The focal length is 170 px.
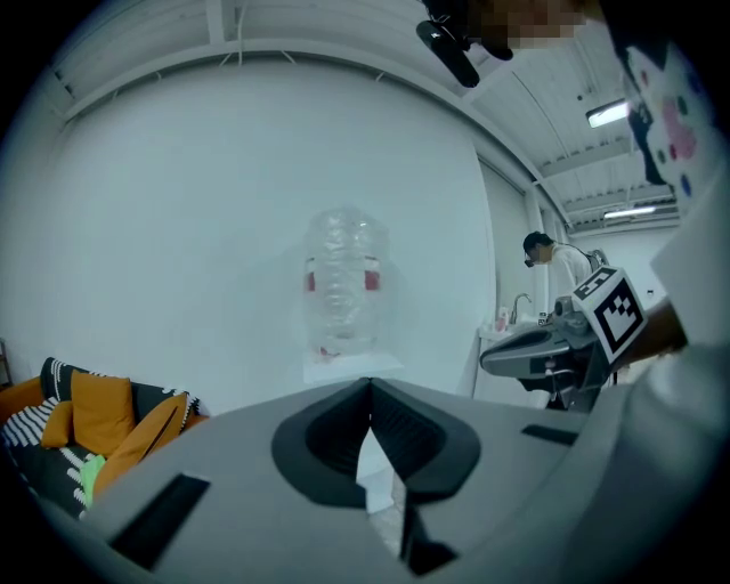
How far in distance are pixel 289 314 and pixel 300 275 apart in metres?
0.164

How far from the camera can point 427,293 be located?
0.895 meters

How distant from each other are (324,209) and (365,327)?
21.60 inches

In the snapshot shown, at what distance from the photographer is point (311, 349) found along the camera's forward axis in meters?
0.511

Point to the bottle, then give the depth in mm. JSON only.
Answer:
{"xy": [339, 281], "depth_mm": 466}

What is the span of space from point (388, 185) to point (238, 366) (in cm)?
111.1

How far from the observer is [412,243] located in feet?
2.851

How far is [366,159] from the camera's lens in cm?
78.7

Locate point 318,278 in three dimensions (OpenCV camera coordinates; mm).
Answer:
(-132, -40, 472)

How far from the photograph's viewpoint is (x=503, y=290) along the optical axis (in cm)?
151.7

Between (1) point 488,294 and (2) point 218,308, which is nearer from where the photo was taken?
(2) point 218,308

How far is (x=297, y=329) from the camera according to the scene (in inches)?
26.13

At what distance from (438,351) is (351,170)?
1.090 metres

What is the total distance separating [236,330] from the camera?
0.577 meters

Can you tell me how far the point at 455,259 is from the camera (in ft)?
3.223

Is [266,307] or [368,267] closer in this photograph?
[368,267]

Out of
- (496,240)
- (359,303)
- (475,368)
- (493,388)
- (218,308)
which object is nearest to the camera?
(359,303)

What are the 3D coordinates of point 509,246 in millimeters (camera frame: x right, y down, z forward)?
(1649, -532, 1609)
